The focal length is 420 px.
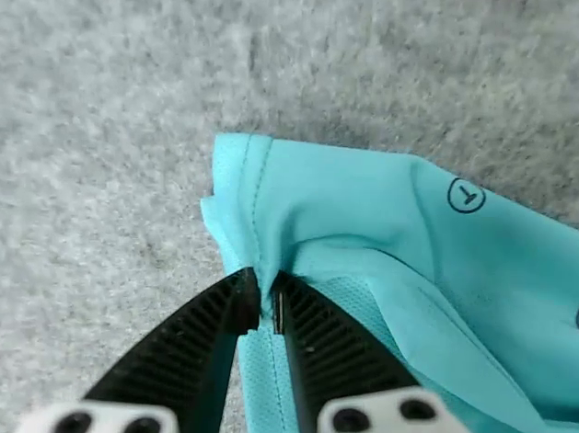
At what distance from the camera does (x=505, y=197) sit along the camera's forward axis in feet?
0.431

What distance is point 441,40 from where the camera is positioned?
11.7cm

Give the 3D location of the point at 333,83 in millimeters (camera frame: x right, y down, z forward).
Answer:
(13, -38, 121)

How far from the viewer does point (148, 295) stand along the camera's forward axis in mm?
143

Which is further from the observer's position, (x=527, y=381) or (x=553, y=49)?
(x=527, y=381)

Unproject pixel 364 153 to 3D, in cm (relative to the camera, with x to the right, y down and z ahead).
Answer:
(2.2, -1.8, 12.1)

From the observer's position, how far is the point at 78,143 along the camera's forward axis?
125 mm

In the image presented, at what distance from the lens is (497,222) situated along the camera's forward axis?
127 mm

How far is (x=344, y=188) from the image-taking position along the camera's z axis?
0.122 meters

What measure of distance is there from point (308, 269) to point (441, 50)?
74 mm

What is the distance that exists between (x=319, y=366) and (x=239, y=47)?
0.086 meters

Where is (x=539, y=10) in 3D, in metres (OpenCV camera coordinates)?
(0.068, -0.056, 0.115)

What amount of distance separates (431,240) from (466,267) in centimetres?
1.5

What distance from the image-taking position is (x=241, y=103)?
0.399ft

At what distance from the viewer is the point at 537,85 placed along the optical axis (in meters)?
0.122

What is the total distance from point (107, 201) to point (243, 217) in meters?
0.045

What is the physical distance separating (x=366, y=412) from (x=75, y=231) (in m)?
0.107

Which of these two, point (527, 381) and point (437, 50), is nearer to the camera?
point (437, 50)

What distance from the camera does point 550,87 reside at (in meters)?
0.122

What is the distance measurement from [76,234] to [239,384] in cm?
7.8
